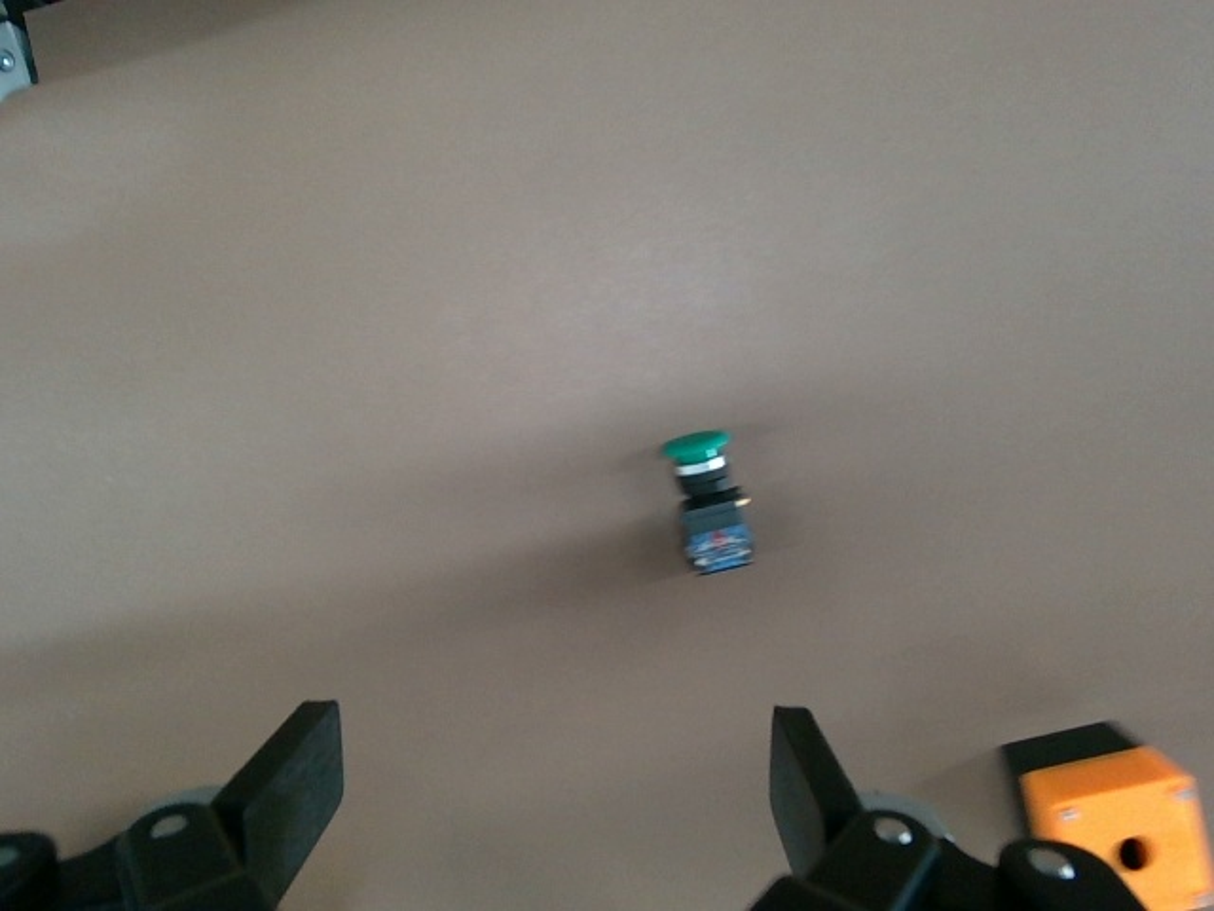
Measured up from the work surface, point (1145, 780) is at 0.058 meters.
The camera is 0.442 meters above the work surface.
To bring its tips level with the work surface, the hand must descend 0.288 meters.
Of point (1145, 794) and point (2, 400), point (2, 400) is lower.
